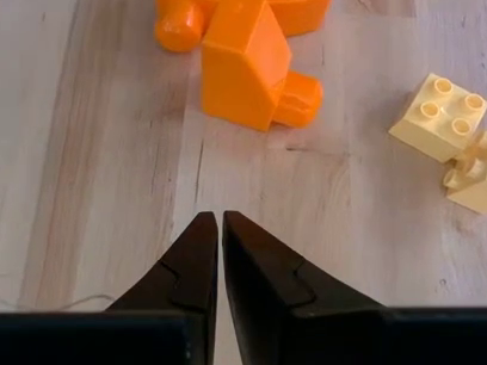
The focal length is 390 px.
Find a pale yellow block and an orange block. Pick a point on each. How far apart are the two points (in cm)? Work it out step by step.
Pale yellow block: pixel (436, 127), depth ≈ 18.8 cm
Orange block: pixel (256, 93), depth ≈ 18.1 cm
Gap in the image plane ≈ 9.0 cm
Depth gap = 18.8 - 18.1 = 0.7 cm
Straight-line distance = √(gap in the image plane² + depth gap²) = √(9.0² + 0.7²) = 9.0 cm
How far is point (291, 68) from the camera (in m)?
0.22
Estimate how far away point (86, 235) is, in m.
0.20
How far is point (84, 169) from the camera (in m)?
0.21
